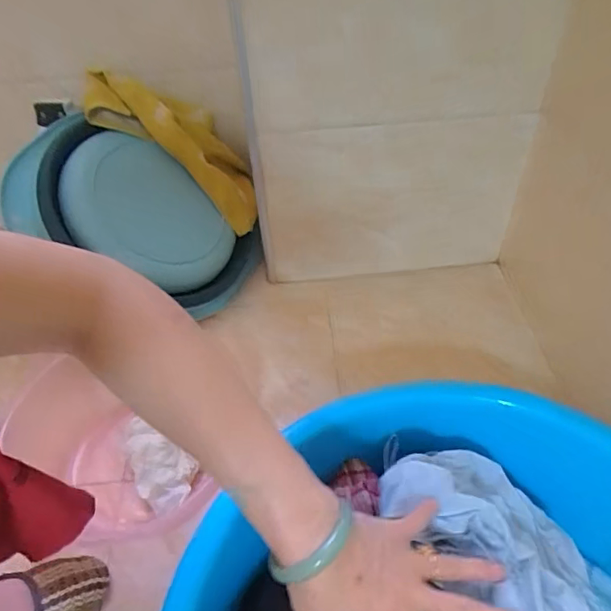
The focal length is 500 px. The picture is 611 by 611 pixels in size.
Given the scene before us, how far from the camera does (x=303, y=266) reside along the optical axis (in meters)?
0.877

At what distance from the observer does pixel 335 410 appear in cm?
52.1

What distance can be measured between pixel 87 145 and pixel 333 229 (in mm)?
402

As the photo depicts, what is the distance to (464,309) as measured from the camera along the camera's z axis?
33.55 inches

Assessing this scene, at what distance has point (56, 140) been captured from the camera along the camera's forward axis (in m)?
0.804

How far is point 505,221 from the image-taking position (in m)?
0.843

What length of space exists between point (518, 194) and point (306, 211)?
0.339 metres

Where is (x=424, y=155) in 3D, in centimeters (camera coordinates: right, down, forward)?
(17.2, -21.6, 72.0)

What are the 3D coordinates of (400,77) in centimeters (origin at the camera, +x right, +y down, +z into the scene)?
(11.4, -27.3, 60.1)

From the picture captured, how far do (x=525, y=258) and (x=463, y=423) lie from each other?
0.424 metres

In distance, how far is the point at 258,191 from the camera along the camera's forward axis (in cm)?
79.5

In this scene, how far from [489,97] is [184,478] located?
0.637m

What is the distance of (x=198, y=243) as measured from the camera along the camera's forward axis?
85.9cm

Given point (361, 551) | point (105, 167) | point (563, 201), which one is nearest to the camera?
point (361, 551)

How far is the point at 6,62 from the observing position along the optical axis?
794mm

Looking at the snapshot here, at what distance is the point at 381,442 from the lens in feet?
1.788

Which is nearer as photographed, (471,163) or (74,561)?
(74,561)

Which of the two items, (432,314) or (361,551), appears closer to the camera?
(361,551)

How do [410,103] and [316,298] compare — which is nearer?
[410,103]

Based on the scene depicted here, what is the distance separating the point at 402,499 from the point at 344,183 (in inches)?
18.66

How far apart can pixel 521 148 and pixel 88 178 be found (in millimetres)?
670

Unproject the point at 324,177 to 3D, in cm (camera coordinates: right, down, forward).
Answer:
(2.8, -19.0, 74.6)

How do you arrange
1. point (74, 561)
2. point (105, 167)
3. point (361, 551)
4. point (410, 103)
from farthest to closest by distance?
point (105, 167), point (410, 103), point (74, 561), point (361, 551)
